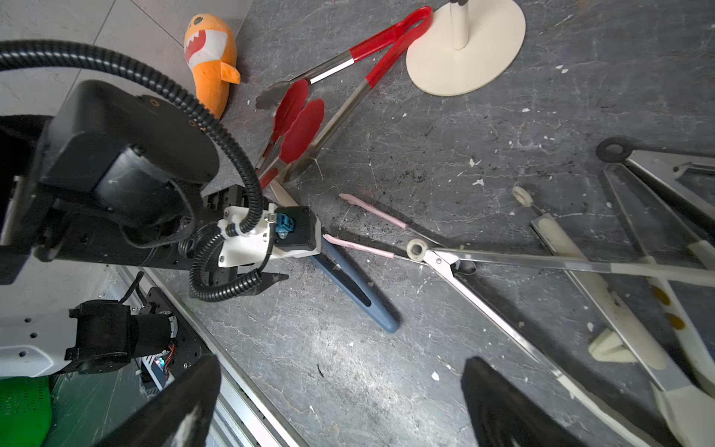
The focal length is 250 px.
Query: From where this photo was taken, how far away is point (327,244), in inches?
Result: 13.8 in
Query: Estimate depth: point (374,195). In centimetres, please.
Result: 33.7 cm
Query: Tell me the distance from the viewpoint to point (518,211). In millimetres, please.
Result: 261 mm
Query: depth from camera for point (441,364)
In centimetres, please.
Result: 26.1 cm
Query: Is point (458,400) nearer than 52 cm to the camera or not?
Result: yes
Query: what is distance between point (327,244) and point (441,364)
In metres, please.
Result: 0.189 m
